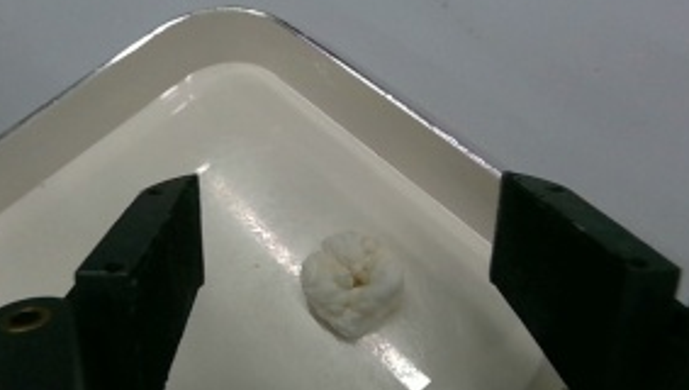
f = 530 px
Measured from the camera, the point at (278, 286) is 134 millimeters away.
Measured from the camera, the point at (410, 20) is 180 millimeters away.
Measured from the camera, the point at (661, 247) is 134 millimeters away.
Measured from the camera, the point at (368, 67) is 171 millimeters away.
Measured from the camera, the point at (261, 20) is 159 millimeters away.
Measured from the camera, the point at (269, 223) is 143 millimeters away.
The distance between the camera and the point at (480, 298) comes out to 128 millimeters.
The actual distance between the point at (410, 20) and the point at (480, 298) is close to 99 millimeters.
